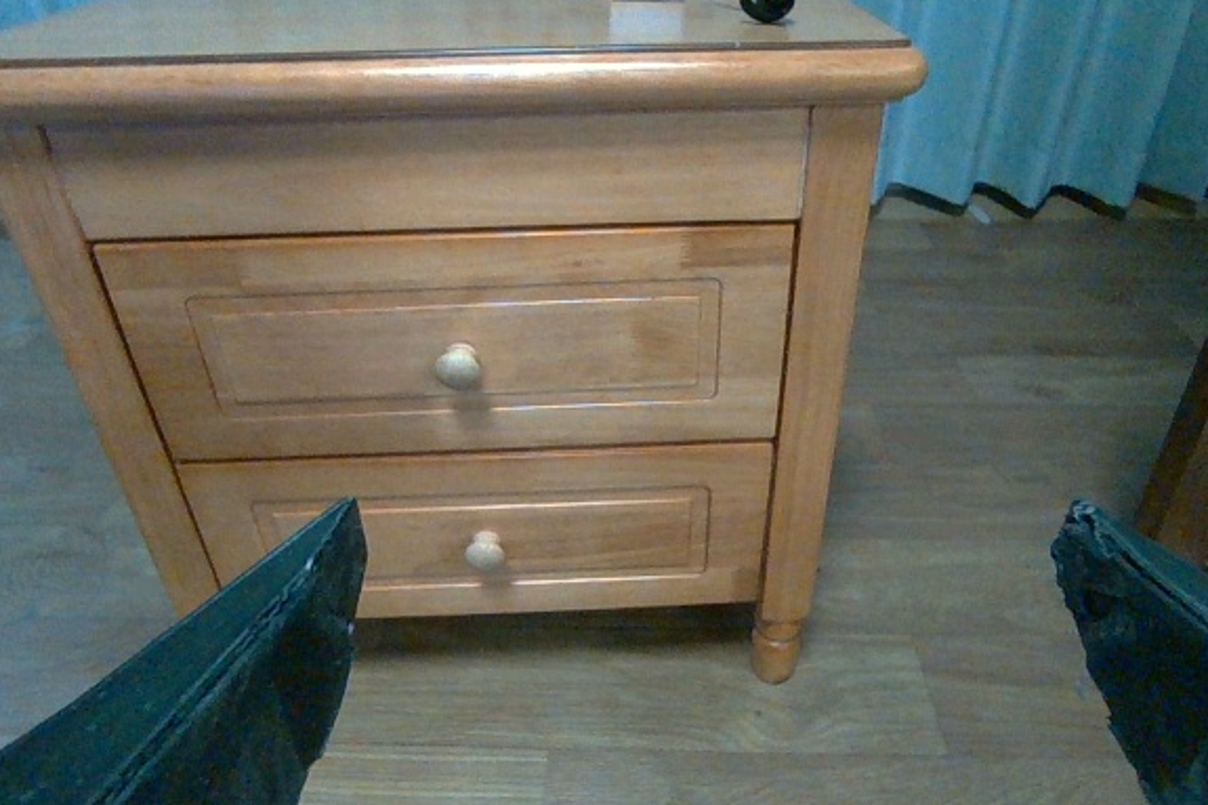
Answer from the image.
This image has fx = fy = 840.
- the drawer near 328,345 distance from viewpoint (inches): 19.1
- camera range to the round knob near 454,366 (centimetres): 47.5
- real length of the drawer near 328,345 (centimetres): 37.9
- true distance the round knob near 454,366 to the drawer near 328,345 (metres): 0.077
